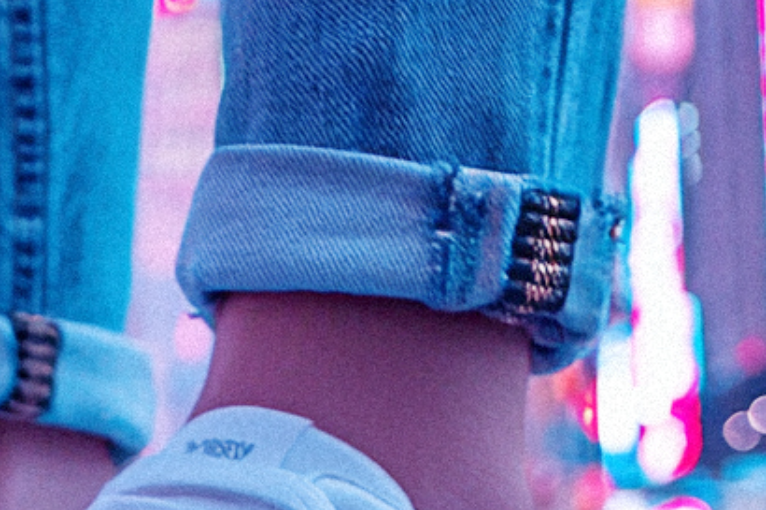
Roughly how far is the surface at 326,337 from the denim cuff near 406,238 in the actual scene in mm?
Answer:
34
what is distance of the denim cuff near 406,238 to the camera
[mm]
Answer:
618
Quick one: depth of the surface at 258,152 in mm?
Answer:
628
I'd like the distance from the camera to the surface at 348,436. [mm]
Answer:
640
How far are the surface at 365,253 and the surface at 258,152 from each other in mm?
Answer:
37
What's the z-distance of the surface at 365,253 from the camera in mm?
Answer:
618
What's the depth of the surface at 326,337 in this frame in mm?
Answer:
639
